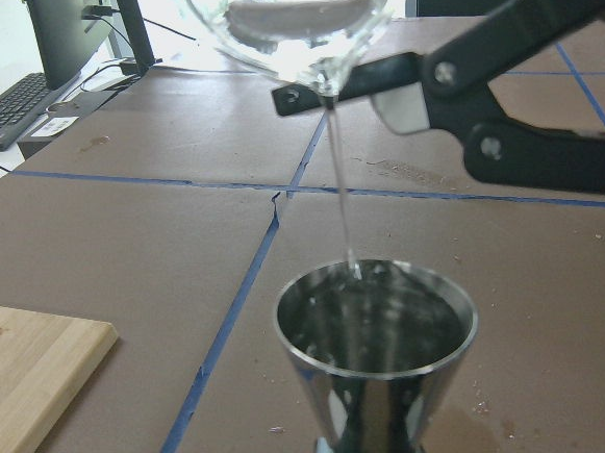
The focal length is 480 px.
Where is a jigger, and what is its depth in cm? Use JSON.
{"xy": [376, 344], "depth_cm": 15.4}
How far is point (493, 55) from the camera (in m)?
0.103
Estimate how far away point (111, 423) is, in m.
0.341
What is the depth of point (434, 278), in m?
0.146
